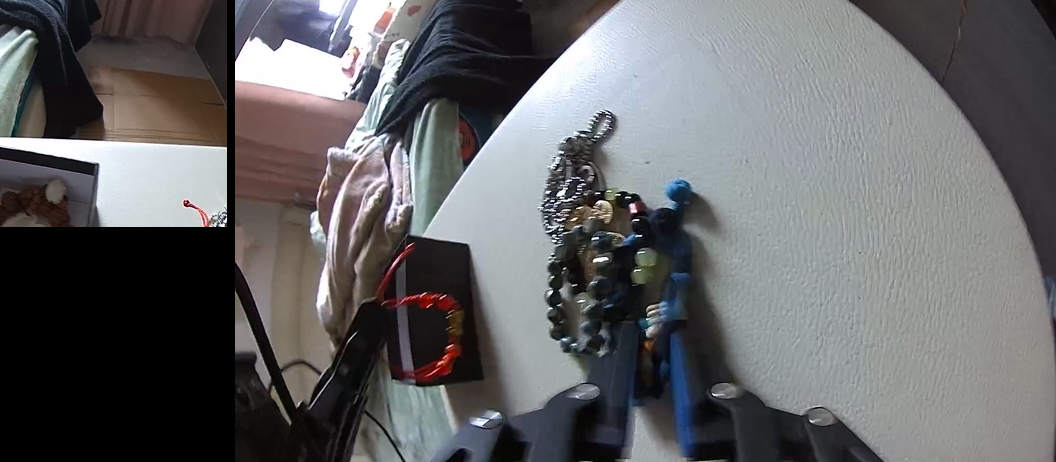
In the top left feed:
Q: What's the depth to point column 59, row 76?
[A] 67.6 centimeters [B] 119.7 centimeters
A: A
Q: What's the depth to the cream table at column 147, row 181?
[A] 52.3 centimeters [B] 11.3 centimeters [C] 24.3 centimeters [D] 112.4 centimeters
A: C
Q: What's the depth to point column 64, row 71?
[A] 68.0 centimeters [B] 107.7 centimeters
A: A
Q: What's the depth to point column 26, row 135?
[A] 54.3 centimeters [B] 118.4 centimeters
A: A
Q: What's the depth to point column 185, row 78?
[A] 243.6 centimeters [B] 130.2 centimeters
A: B
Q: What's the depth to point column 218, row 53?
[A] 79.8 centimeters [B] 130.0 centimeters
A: B
